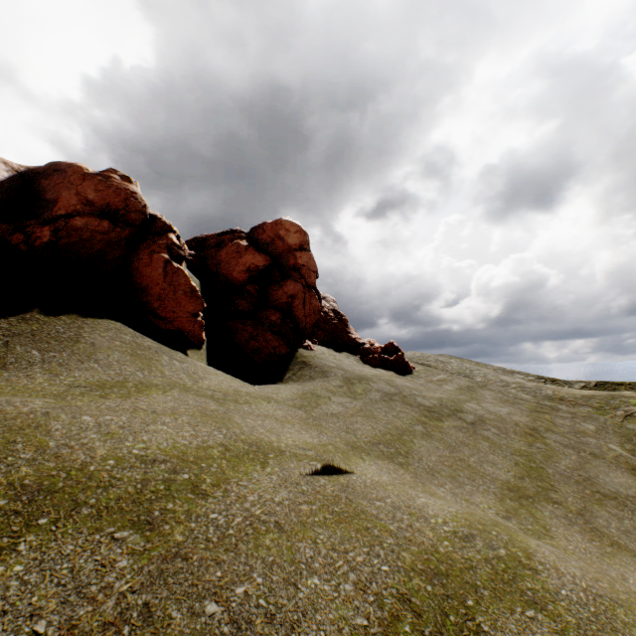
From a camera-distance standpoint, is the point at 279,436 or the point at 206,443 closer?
the point at 206,443

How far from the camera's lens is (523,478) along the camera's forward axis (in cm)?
920

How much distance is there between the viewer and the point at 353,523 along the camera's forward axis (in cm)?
422

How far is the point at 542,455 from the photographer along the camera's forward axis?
36.1 ft

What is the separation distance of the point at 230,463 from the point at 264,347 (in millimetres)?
10498

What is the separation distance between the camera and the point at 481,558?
166 inches

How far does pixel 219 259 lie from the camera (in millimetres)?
18844

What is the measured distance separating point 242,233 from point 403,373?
1322 cm

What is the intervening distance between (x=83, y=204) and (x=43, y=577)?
34.0ft

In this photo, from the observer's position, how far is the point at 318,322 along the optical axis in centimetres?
2091

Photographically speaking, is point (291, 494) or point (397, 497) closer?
point (291, 494)

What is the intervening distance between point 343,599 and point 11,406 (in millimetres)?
4991

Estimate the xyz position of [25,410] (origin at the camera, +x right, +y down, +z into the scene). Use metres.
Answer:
(-4.10, 1.30, 4.45)

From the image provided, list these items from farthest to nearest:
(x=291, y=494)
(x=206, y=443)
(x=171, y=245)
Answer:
1. (x=171, y=245)
2. (x=206, y=443)
3. (x=291, y=494)

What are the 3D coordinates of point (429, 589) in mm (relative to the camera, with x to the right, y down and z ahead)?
(1229, 2988, 3496)

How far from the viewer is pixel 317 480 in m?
5.13

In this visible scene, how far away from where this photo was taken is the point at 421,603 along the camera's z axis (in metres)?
3.32

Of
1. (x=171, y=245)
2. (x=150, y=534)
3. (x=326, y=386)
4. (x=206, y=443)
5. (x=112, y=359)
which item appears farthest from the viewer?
(x=326, y=386)

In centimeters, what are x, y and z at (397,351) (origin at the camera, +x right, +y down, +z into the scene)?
(492, 207, 1980)

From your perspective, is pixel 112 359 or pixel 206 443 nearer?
pixel 206 443

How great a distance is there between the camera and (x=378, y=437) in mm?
9242

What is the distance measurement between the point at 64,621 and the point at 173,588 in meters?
0.75

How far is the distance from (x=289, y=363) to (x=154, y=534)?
11.9 meters
